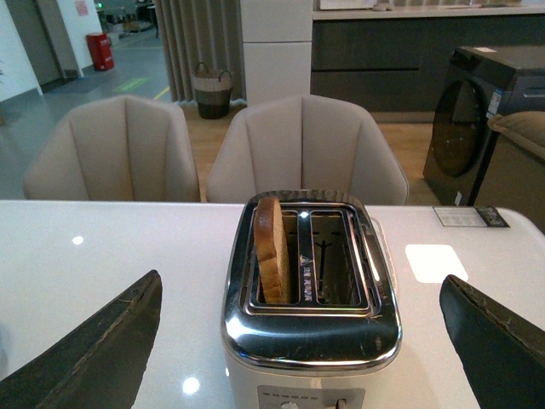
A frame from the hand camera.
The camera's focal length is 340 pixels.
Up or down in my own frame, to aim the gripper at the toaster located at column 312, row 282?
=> Down.
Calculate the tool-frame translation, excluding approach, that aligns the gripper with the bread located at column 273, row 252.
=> Left 0.3 inches, down 4.8 inches.
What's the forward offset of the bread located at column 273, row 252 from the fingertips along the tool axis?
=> 6.8 inches.
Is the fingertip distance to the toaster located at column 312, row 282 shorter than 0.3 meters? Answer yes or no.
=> Yes.
